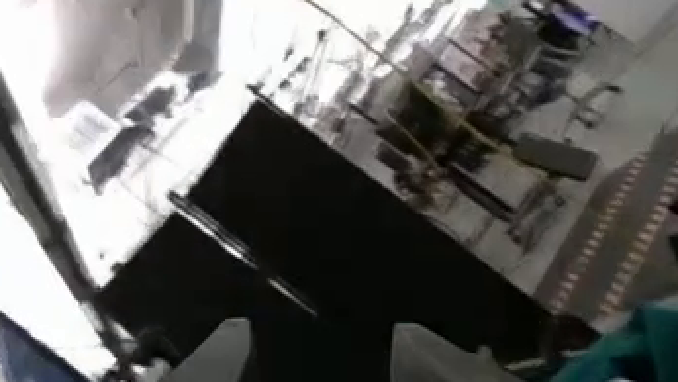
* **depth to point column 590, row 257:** 4.01 meters.
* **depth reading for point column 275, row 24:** 4.51 meters.
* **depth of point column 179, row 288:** 2.17 meters.
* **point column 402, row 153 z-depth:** 4.78 meters.
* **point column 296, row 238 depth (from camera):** 2.34 meters.
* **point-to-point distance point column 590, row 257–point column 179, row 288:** 2.77 meters.
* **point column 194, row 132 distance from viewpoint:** 4.38 meters.
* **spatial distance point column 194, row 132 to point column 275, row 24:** 0.94 meters.
